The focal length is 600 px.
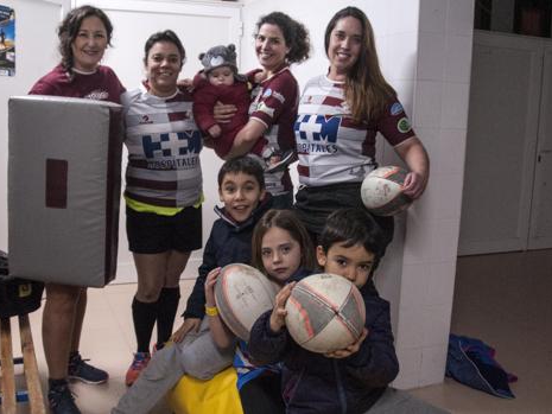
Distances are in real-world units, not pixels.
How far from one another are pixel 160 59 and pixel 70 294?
977 millimetres

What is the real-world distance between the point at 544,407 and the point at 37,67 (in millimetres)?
3373

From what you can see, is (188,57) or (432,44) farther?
(188,57)

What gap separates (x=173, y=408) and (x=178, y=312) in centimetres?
151

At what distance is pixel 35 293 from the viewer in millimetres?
2450

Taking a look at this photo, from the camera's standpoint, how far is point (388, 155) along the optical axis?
8.82 feet

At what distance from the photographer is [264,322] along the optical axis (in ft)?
5.58

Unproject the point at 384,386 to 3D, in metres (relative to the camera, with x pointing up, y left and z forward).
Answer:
(-0.52, -0.31, 1.77)

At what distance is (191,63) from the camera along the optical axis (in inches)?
169

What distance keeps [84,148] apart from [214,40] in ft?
8.25

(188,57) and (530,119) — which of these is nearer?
(188,57)

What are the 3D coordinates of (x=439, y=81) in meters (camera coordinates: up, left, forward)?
(0.54, -0.70, 2.63)

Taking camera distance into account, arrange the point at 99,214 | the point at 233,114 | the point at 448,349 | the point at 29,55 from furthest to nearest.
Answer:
the point at 29,55, the point at 448,349, the point at 233,114, the point at 99,214

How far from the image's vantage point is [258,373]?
6.60 feet

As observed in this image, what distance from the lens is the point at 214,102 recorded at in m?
2.50

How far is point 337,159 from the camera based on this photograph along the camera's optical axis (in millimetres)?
2352

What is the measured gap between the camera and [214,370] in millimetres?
2098

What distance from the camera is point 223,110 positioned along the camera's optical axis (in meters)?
2.51

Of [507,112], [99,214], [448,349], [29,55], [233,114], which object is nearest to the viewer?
[99,214]

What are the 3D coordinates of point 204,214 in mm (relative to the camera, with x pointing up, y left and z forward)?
(-52, 522, 4406)

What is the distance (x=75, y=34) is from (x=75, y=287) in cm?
97

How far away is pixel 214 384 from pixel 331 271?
0.65 m

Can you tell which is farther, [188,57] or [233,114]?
[188,57]
